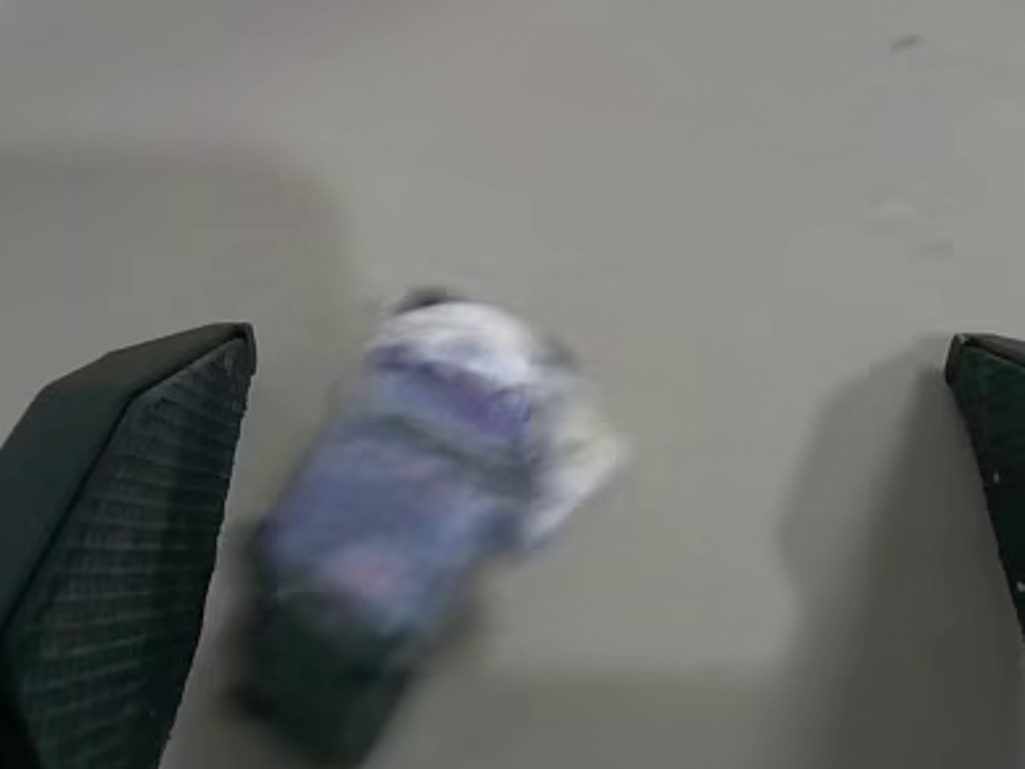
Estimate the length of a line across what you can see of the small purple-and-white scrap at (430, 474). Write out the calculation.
Physical size ≈ 4.4 cm
Edge pixels: (236, 693), (552, 338)
Size in the image = √((552 - 236)² + (693 - 338)²) = 475 px
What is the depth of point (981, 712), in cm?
9.2
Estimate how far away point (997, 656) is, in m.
0.094
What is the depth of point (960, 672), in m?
0.093
